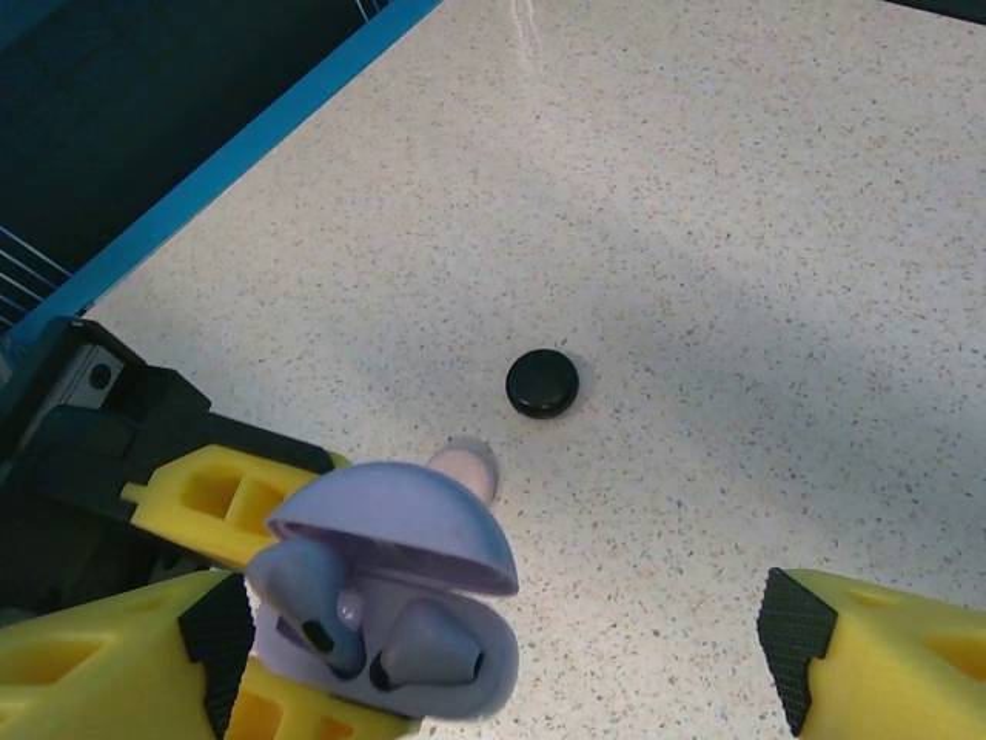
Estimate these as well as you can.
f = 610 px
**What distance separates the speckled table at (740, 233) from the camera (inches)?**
~17.1 inches

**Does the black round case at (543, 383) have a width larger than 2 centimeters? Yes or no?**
yes

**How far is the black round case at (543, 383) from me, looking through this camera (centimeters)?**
~39.7 centimeters

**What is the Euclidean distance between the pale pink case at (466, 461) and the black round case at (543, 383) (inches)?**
~2.8 inches

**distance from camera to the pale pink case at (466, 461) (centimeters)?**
~38.7 centimeters

